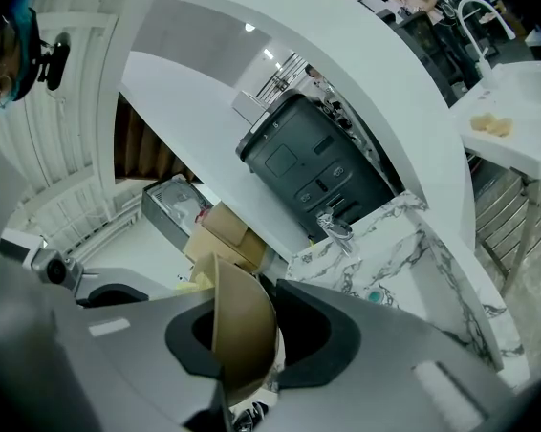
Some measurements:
how much farther is the point at (223, 95) compared to the point at (266, 267)
(Unit: meters)
0.58 metres
distance camera the point at (276, 269)
(Unit: meters)
1.28 metres
how far between the point at (266, 267) and the point at (223, 95)
(Unit: meters)
2.58 metres
For this image, is the point at (289, 221) less than 3 metres away from the camera?
yes
Tell me which of the point at (333, 140) and the point at (191, 93) sits nearer to the lens.
the point at (333, 140)
If I drew a straight line from the point at (333, 140) to the point at (191, 93), how long would it be? (Unit: meters)
1.74 metres
Guess how far the point at (180, 109) is from the lens. (Unit: meters)
0.95 metres
distance from the point at (289, 221) to the point at (276, 269)? (Unit: meters)
0.47 metres
